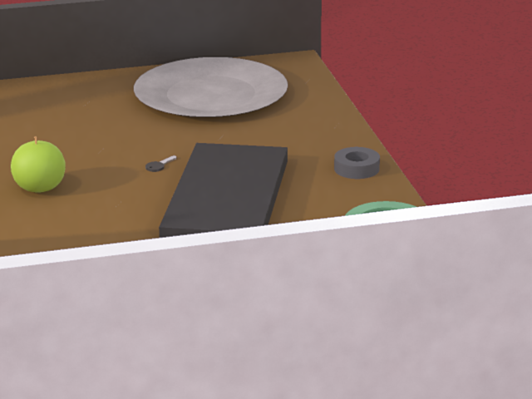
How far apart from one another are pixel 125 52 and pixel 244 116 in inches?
10.86

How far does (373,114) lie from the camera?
4.03 m

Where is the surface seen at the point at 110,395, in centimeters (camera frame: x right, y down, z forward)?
(-13.8, 17.3, 132.6)

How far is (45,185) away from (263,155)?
11.69 inches

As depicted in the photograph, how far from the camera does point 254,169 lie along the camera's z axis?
200.0 cm

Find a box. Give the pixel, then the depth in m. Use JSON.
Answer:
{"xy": [225, 189], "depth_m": 1.948}

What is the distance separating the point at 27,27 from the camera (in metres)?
2.32

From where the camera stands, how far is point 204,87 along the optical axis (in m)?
2.30

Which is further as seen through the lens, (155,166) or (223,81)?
(223,81)

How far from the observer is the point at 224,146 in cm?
206.4

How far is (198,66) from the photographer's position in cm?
235.8

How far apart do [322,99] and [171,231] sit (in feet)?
1.61

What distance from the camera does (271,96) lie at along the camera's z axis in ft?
7.37

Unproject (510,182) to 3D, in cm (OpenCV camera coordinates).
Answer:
(59.5, -4.1, 365.0)

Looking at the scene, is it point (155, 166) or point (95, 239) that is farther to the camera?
point (155, 166)

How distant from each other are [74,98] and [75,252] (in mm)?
1035

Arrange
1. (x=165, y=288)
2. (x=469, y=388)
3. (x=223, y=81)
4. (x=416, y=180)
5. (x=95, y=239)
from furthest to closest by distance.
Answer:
(x=416, y=180) > (x=223, y=81) > (x=95, y=239) > (x=469, y=388) > (x=165, y=288)

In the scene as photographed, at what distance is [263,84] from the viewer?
2295 mm

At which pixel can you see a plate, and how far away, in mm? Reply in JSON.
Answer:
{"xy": [210, 86], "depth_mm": 2302}
